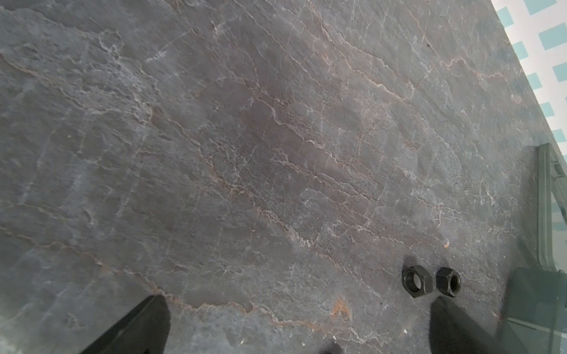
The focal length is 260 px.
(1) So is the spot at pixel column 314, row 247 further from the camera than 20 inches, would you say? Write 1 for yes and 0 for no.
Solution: 0
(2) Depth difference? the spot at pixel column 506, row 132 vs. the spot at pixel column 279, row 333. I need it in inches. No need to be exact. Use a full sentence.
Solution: Compared with the spot at pixel column 279, row 333, the spot at pixel column 506, row 132 is farther from the lens by 7 inches.
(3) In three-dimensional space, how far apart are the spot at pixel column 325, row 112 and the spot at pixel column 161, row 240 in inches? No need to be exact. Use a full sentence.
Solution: Going straight from the spot at pixel column 325, row 112 to the spot at pixel column 161, row 240 covers 5 inches.
